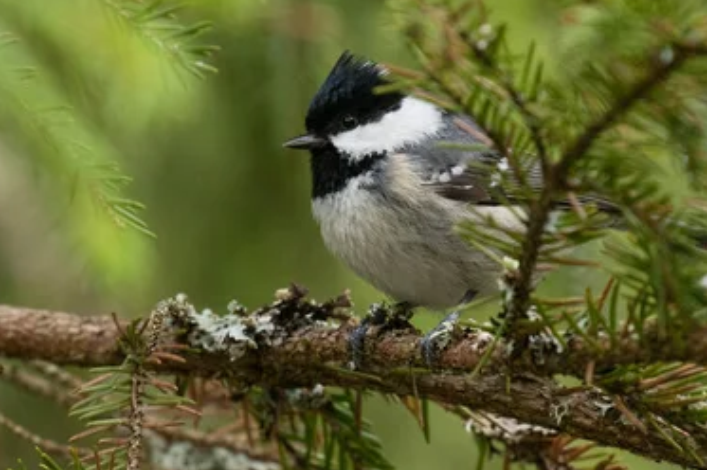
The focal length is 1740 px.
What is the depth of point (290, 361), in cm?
30.3
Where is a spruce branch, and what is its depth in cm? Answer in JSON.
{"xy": [325, 361], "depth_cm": 29.9}
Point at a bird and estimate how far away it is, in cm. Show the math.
Location: (406, 192)
Opposite edges: (334, 67), (471, 298)
Size in the image = √((471 − 334)² + (298 − 67)²) = 269 px
Actual size ≈ 5.8 cm
Distance = focal length × actual size / size in the image = 1740 × 5.8 / 269 = 37.5 cm
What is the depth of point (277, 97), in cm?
40.6
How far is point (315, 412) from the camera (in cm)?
30.4
